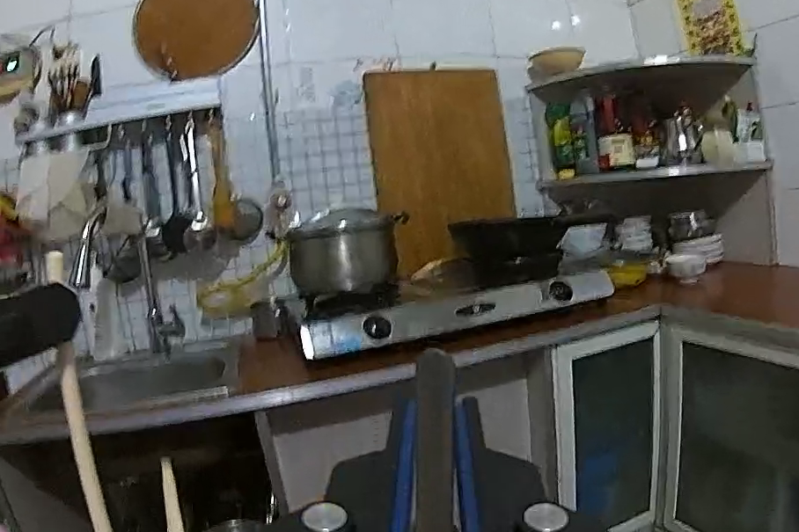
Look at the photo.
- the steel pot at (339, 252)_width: 234 mm
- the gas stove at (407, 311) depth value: 1064 mm
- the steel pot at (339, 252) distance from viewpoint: 1126 mm
